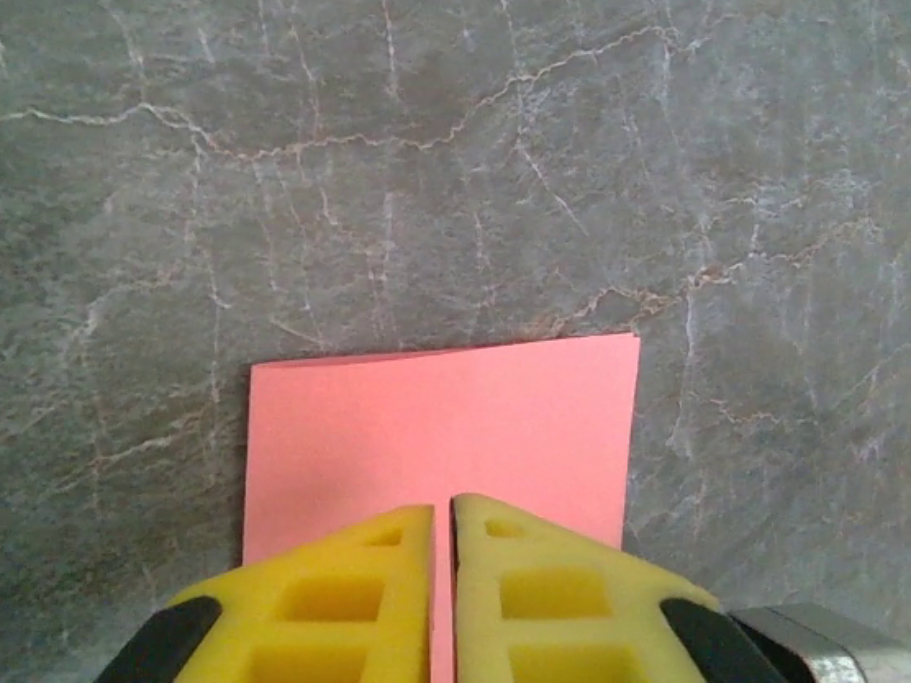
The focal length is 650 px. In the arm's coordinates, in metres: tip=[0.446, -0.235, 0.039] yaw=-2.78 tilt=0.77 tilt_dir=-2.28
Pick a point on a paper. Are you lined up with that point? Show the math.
Paper: at (354, 438)
Going straight down, the gripper lands at: (367, 486)
Gap right in the picture ~ -0.002 m
Gap up in the picture ~ 0.008 m
Picture right, in the arm's axes = (cos(yaw), sin(yaw)) = (cos(-2.78), sin(-2.78)) = (-0.935, -0.354)
Picture up, in the arm's axes = (-sin(yaw), cos(yaw)) = (0.354, -0.935)
Move = gap right * picture right + gap up * picture up = -0.002 * (-0.935, -0.354) + 0.008 * (0.354, -0.935) = (0.005, -0.007) m
New position = tip + move = (0.446, -0.235) + (0.005, -0.007) = (0.451, -0.242) m
Distance to move = sqrt(0.005**2 + (-0.007)**2) = 0.009 m
Lined up (within 0.02 m)? 0.009 < 0.02, so yes
